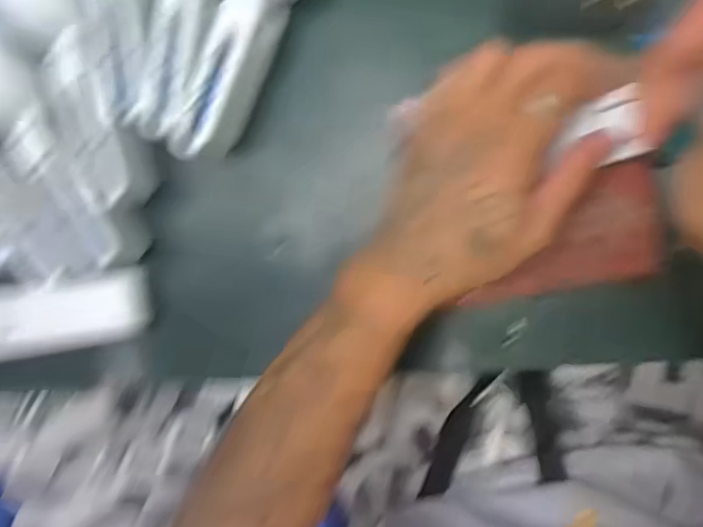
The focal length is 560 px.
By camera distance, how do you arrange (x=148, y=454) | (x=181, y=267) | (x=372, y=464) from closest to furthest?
(x=181, y=267)
(x=372, y=464)
(x=148, y=454)

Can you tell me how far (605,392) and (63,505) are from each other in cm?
71.8

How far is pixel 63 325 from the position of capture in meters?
0.429

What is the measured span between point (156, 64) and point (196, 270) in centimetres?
14.3

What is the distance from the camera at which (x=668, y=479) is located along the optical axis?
43.4cm

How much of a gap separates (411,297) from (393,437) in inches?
12.39

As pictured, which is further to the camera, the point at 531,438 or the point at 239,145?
the point at 531,438

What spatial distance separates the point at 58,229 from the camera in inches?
15.38

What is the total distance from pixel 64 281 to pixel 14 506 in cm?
67.7

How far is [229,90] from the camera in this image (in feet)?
1.186

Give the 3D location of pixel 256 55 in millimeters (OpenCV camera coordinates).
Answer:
(-57, -132, 362)

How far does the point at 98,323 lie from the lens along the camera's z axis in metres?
0.436

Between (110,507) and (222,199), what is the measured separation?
2.003 feet

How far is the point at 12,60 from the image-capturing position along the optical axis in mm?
383

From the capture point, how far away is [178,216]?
0.410 metres

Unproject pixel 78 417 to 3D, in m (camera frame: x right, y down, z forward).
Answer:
(-0.311, 0.180, 0.751)

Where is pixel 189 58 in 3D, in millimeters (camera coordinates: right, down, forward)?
(-96, -127, 363)

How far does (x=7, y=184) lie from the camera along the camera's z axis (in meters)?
0.402

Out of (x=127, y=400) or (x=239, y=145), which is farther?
(x=127, y=400)

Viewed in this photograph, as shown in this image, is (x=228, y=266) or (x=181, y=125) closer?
(x=181, y=125)

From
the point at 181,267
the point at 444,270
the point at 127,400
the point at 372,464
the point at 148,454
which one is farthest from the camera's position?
the point at 148,454

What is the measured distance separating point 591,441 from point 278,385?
302mm

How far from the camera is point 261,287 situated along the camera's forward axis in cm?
47.6
